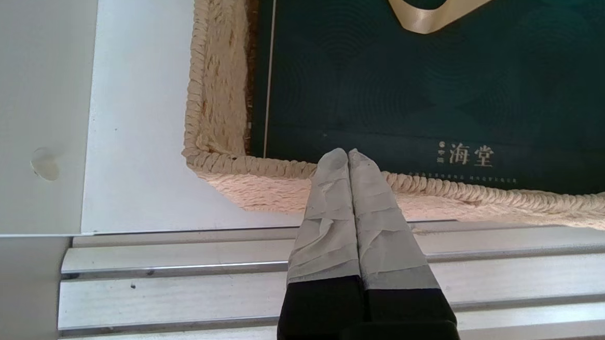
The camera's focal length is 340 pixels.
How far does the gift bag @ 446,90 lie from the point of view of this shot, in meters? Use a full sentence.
From the viewpoint of this photo, the gift bag @ 446,90 is 0.254 m away.

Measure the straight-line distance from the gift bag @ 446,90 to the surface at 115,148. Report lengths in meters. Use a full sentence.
The distance separating the gift bag @ 446,90 and the surface at 115,148 is roughly 0.248 m.

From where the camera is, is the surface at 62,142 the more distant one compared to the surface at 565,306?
nope

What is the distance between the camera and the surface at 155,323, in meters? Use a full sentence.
The camera's distance to the surface at 155,323 comes out to 0.233 m.

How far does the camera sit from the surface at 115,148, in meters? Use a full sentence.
The camera sees the surface at 115,148 at a depth of 0.248 m.

